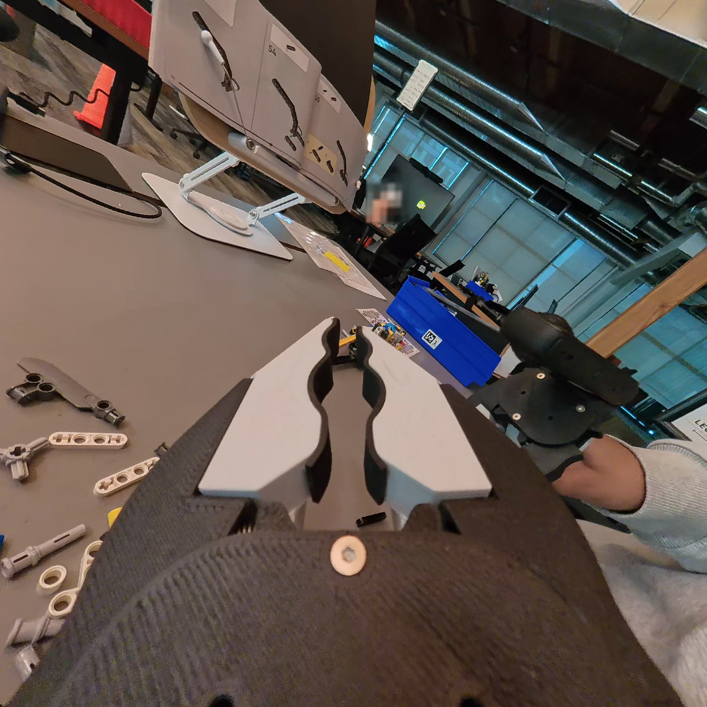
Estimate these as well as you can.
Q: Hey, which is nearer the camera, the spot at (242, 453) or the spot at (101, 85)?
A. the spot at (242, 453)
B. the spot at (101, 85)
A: A. the spot at (242, 453)
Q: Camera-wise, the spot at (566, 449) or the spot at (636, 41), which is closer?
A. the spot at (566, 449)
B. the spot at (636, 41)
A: A. the spot at (566, 449)
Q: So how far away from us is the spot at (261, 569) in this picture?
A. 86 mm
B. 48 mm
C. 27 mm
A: B. 48 mm
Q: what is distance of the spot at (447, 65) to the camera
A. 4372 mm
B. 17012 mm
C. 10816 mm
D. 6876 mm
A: A. 4372 mm
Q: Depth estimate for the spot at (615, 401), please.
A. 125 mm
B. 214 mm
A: B. 214 mm
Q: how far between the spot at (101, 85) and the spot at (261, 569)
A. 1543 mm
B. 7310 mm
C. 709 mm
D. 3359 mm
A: D. 3359 mm
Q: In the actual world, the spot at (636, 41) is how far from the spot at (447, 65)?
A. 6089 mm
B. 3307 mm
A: B. 3307 mm
